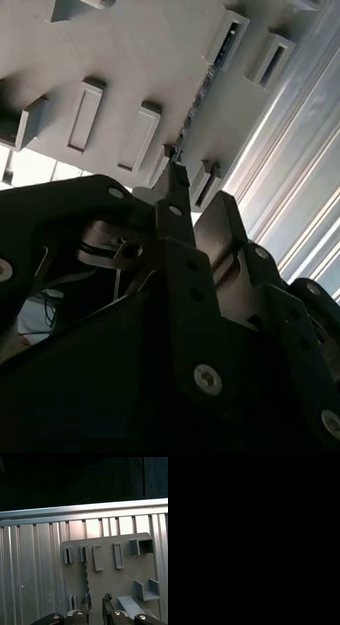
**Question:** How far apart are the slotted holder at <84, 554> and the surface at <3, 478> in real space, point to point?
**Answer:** 122.6 centimetres.

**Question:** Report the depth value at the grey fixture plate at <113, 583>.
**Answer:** 31.8 centimetres.

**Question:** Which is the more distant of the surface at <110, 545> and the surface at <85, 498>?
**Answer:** The surface at <85, 498>.

